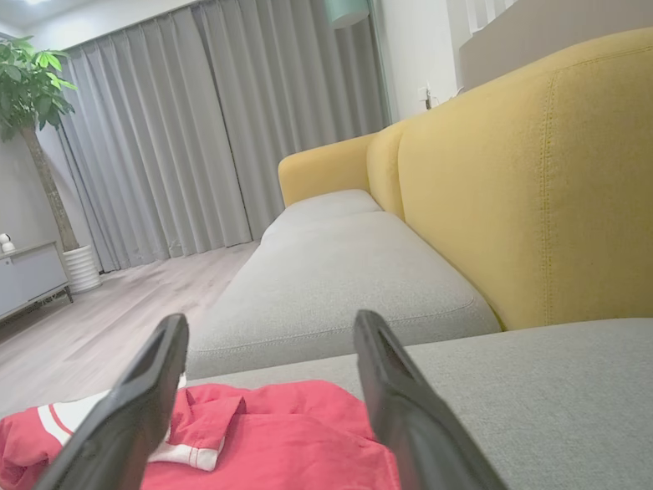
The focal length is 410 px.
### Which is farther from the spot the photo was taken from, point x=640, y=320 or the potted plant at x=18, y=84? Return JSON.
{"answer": "potted plant at x=18, y=84"}

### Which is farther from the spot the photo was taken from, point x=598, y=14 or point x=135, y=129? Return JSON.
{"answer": "point x=135, y=129"}

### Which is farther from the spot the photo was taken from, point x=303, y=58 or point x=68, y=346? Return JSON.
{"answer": "point x=303, y=58"}

